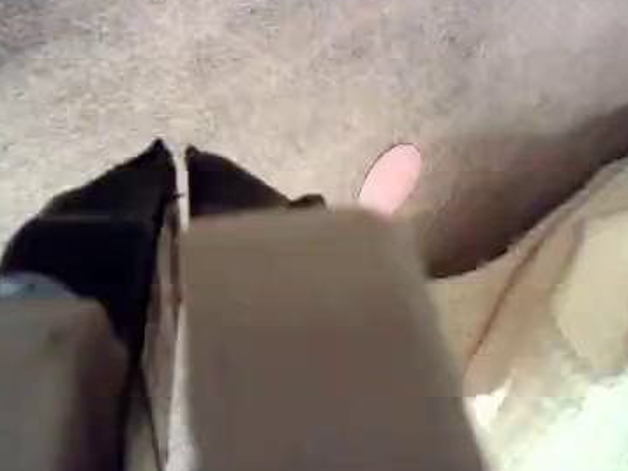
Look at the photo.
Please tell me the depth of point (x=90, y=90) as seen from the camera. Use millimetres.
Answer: I'd say 88 mm.
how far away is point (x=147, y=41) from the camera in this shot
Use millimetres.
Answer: Its depth is about 89 mm.
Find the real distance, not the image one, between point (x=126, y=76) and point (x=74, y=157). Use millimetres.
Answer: Approximately 9 mm.
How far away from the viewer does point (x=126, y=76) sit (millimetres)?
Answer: The camera is 89 mm from point (x=126, y=76).
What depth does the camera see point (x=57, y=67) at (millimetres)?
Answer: Roughly 84 mm.
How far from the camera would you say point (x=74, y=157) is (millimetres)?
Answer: I'd estimate 91 mm.
